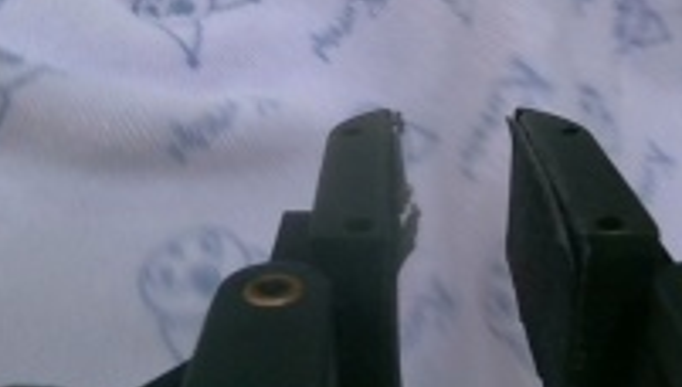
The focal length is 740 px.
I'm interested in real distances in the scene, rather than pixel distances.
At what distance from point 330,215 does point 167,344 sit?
0.050 meters

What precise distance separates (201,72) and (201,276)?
1.81 inches

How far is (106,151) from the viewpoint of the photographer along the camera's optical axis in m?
0.131

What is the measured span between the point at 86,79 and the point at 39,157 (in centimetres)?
1.7

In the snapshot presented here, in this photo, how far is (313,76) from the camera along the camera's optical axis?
16.1 centimetres

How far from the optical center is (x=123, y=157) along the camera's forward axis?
0.434 ft

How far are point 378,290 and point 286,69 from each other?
9.3 centimetres

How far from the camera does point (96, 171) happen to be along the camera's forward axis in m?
0.129

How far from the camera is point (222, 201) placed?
138 millimetres

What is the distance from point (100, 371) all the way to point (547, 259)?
0.220ft

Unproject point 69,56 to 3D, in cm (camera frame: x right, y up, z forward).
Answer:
(-5.0, 2.6, 13.7)

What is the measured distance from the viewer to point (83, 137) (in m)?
0.129

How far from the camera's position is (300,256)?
79 mm

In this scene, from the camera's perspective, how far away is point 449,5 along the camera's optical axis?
0.577ft

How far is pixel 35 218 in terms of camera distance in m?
0.119

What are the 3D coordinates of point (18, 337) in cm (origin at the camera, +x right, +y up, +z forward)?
(-4.5, -2.0, 10.9)

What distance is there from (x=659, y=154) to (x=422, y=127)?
0.081m

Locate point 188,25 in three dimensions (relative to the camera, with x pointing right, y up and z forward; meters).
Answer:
(-0.033, 0.037, 0.159)
